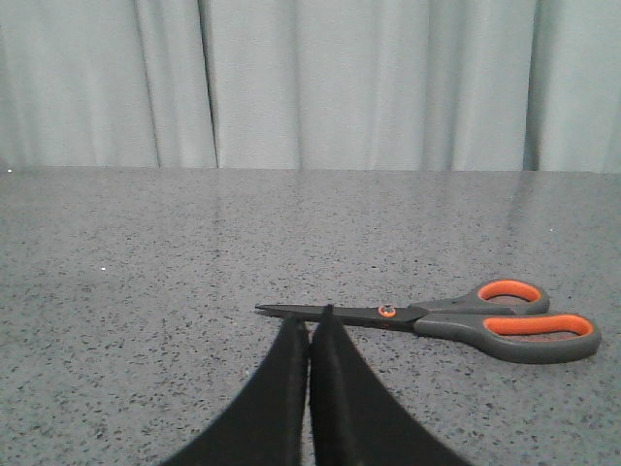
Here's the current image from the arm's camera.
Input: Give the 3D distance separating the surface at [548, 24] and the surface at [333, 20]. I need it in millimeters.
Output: It's about 264 millimetres.
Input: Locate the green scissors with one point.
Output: This photo doesn't show any green scissors.
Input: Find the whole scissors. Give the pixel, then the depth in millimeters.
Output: [456, 321], 280 millimetres
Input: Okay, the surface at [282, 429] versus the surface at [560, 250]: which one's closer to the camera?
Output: Closer: the surface at [282, 429]
